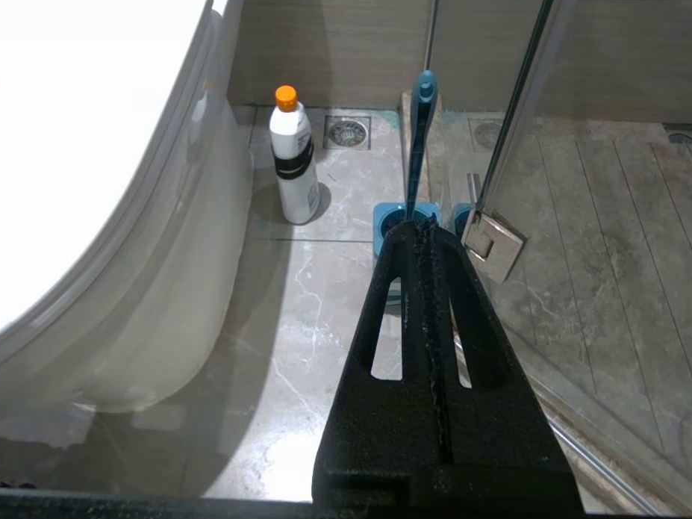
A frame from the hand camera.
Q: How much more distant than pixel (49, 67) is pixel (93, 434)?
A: Approximately 18.4 cm.
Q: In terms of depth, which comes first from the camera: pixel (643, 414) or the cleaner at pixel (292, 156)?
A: The nearer one is pixel (643, 414).
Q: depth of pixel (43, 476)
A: About 61.6 cm.
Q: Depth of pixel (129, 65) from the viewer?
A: That's 44.7 cm.
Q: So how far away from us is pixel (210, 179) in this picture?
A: Looks like 61.2 cm.
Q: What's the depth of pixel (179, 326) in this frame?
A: Close to 60.5 cm.
